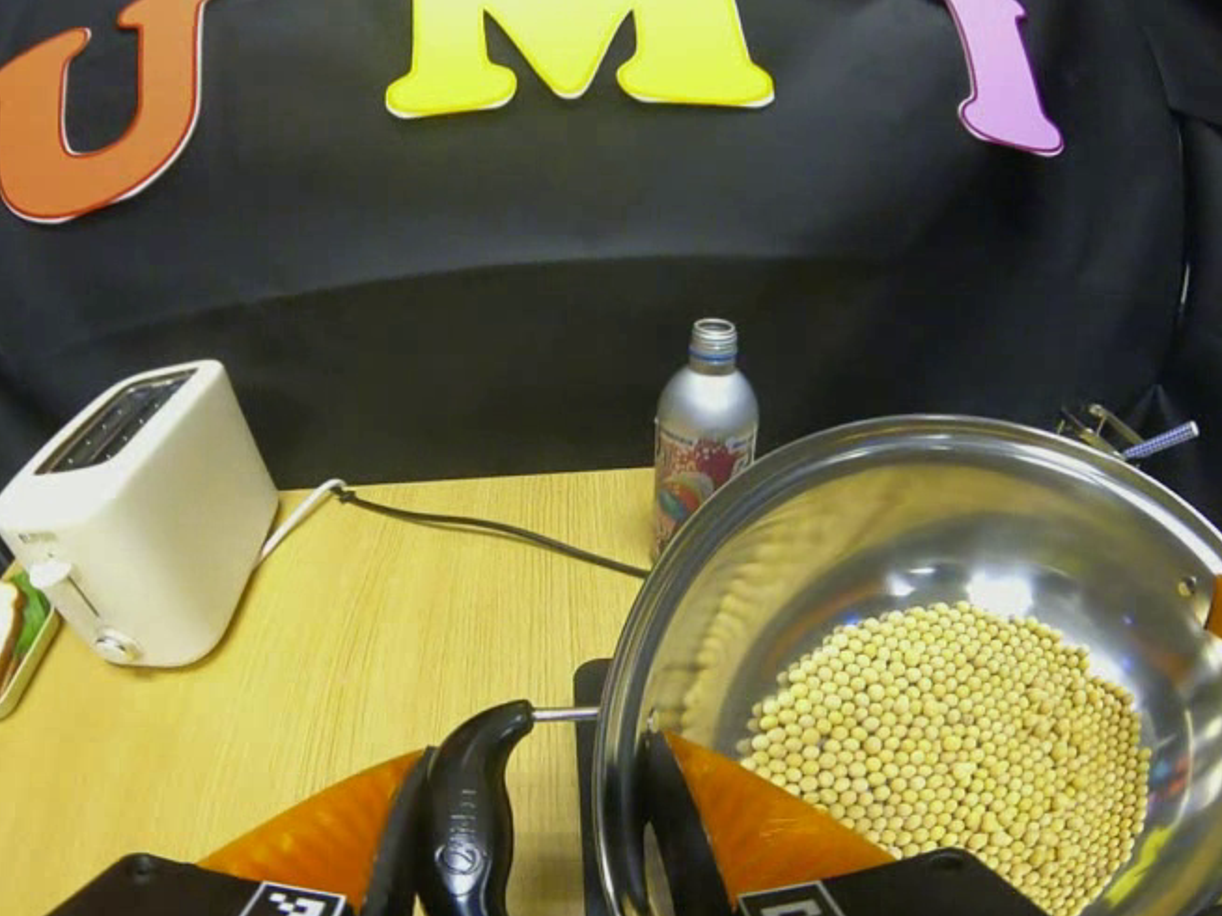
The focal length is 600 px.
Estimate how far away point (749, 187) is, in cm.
46.3
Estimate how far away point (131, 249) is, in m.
0.425
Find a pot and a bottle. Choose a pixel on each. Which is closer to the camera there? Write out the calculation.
Pot: pixel (911, 510), depth ≈ 23.1 cm
Bottle: pixel (704, 444), depth ≈ 31.7 cm
Comparison: 23.1 < 31.7
Closer to the camera: pot
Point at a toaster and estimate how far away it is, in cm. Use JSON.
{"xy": [131, 513], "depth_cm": 27.7}
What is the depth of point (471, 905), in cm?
9.2
